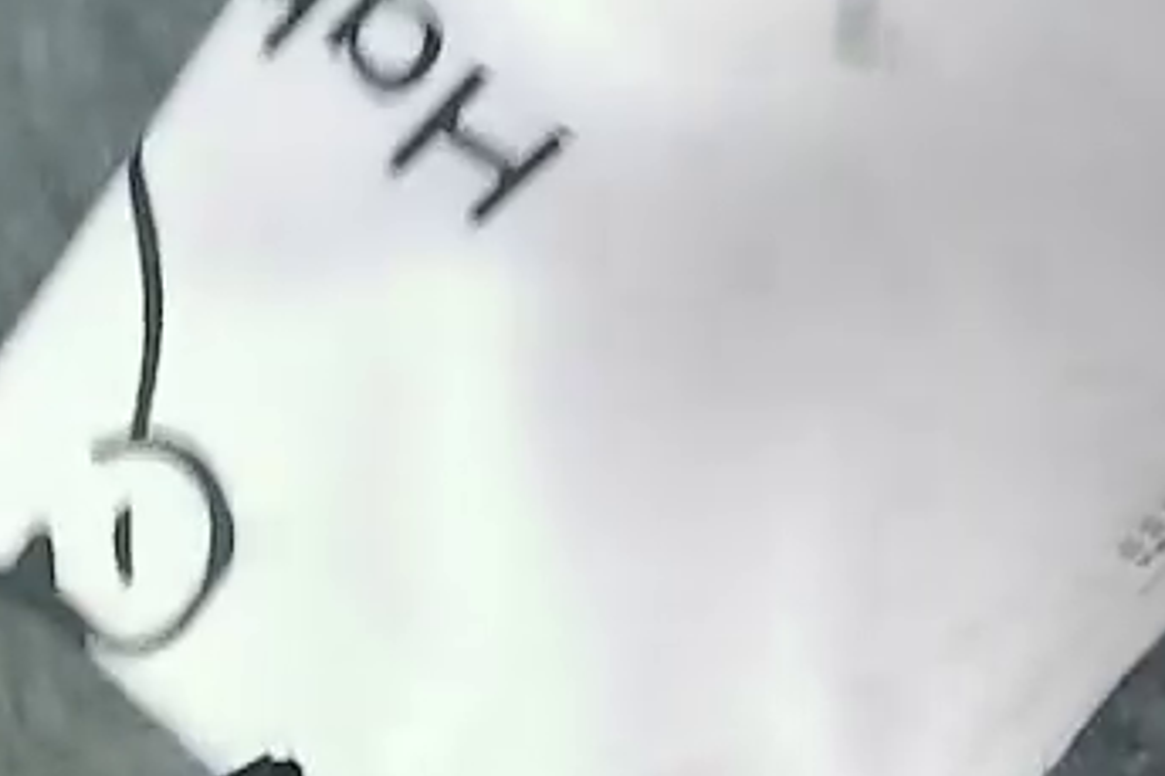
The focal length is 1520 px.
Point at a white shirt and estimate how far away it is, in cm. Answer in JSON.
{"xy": [767, 499], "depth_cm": 21.4}
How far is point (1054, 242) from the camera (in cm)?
20.1
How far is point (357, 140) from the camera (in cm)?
22.3
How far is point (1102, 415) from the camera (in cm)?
20.2
